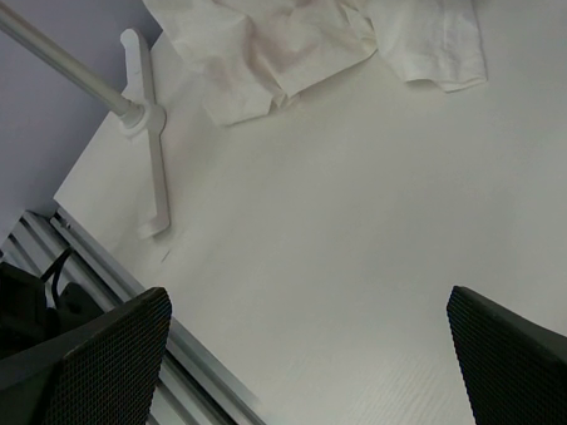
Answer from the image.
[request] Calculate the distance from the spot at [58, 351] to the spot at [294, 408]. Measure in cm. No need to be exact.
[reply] 33 cm.
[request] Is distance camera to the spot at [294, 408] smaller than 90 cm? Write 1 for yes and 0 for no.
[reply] 1
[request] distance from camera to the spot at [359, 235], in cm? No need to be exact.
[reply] 42 cm.
